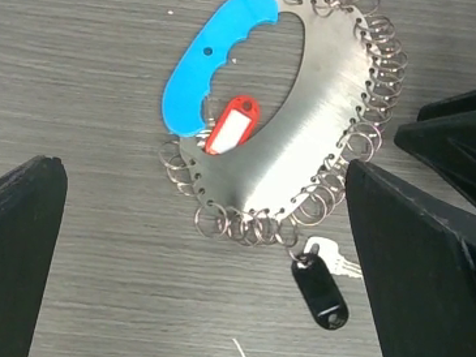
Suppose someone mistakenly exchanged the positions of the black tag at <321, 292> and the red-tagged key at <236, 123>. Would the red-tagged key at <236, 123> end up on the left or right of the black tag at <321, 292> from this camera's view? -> Right.
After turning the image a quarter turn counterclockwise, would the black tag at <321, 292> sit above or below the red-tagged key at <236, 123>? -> Above.
